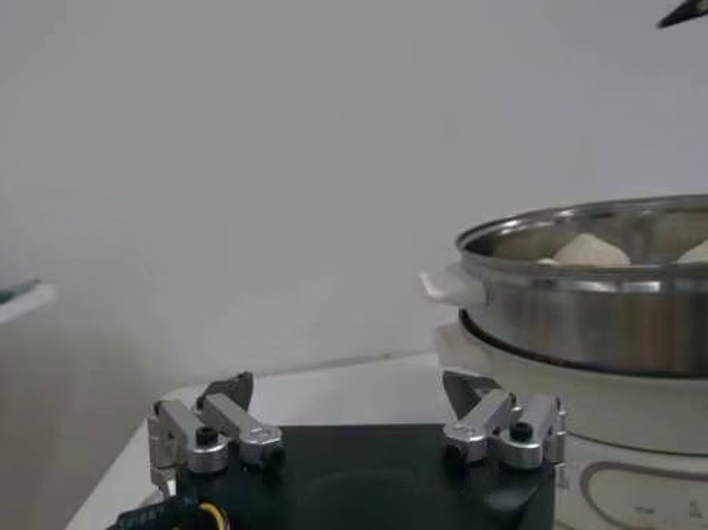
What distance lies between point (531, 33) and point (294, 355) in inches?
22.84

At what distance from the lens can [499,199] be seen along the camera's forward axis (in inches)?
28.23

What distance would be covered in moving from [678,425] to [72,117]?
77.9cm

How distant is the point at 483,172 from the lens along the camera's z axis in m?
0.71

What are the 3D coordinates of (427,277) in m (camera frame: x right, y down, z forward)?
(0.067, 0.011, 0.440)

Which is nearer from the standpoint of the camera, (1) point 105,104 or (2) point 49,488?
(1) point 105,104

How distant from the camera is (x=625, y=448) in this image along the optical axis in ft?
1.09

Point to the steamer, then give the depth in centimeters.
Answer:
(638,297), 29.7 centimeters

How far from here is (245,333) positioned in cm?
74.0

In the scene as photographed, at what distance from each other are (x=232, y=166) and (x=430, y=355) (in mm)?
415

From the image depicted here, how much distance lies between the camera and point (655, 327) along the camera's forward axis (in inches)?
11.68

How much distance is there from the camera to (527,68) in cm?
68.0

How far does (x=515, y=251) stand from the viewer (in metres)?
0.52

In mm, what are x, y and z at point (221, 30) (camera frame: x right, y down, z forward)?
(-186, -327, 651)

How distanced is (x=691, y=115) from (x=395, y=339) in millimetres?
541

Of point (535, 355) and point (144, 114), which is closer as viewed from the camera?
point (535, 355)

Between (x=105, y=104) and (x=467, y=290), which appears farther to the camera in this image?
(x=105, y=104)

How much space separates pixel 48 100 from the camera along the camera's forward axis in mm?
659
